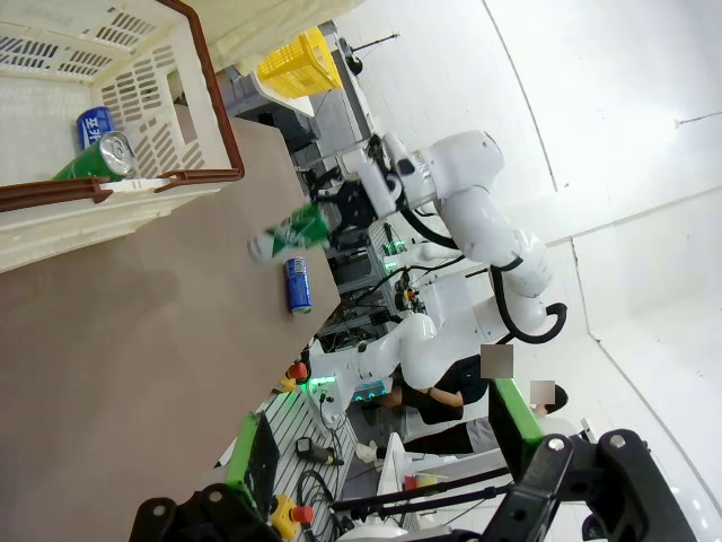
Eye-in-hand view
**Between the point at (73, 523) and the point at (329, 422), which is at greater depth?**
the point at (329, 422)

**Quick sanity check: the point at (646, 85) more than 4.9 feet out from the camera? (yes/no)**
yes

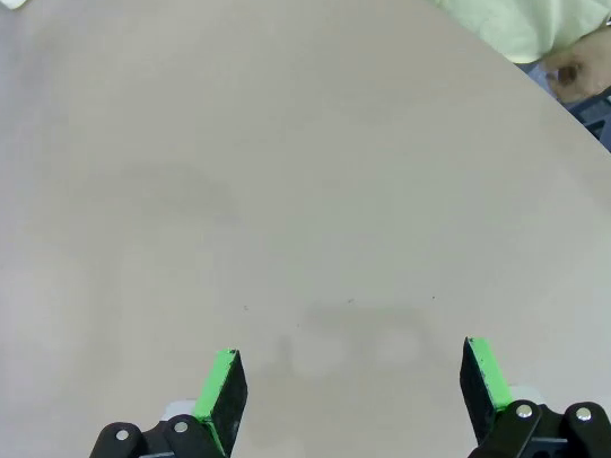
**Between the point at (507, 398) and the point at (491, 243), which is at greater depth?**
the point at (491, 243)

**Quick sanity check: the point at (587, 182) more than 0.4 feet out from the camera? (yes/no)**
yes

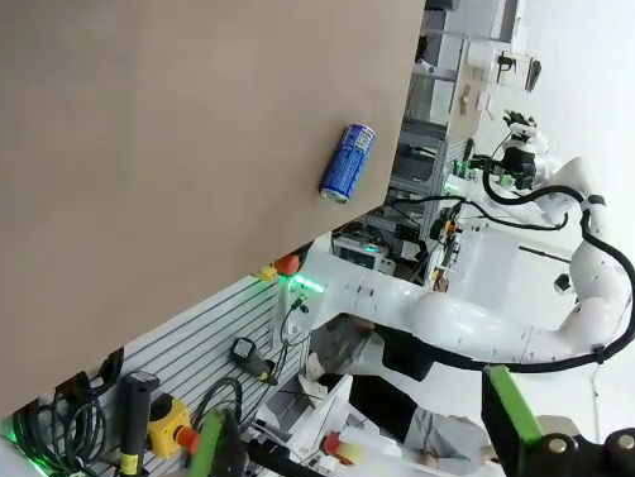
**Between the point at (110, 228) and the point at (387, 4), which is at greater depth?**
the point at (387, 4)

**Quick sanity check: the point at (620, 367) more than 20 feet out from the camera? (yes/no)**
no

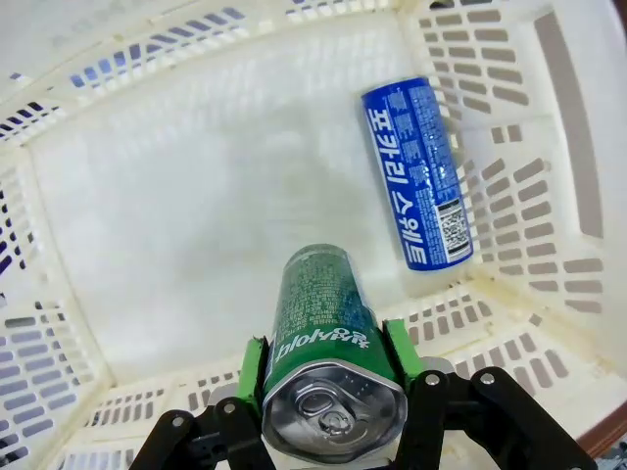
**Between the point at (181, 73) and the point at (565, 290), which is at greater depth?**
the point at (181, 73)

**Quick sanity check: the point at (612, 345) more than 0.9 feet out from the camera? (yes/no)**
no

